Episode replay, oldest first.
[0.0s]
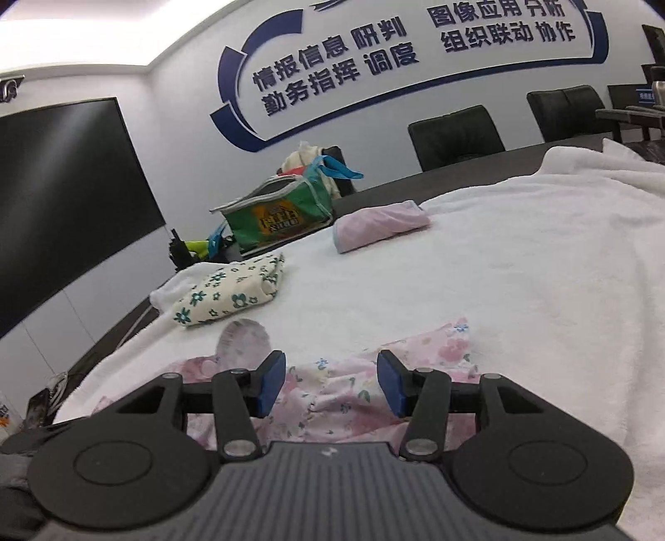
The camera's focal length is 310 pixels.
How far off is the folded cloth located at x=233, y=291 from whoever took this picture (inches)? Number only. 18.0
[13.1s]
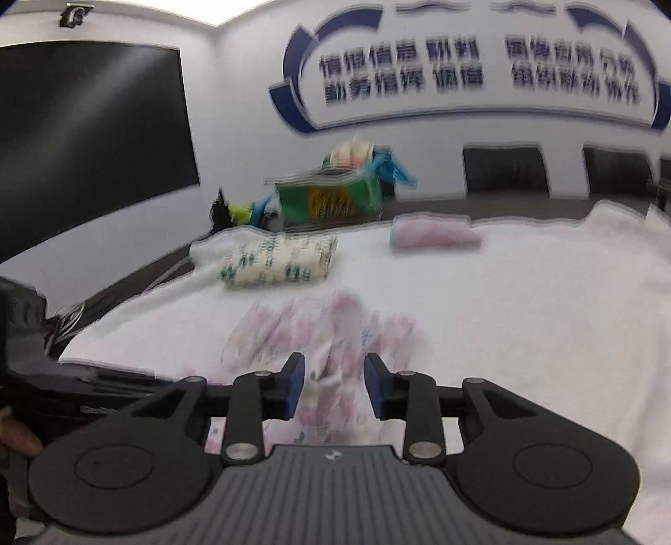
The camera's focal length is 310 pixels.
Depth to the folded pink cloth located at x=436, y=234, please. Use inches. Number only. 21.0
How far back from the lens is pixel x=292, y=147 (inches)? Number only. 112.2
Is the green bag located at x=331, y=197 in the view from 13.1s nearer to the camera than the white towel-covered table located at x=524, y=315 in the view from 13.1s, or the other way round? white towel-covered table
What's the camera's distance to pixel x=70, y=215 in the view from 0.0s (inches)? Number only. 65.9
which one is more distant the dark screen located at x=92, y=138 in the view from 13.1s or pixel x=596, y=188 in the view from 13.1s dark screen located at x=92, y=138 in the view from 13.1s
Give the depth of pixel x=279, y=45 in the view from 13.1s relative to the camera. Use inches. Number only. 94.6
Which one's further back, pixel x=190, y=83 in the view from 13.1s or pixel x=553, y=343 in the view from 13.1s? pixel x=190, y=83 in the view from 13.1s
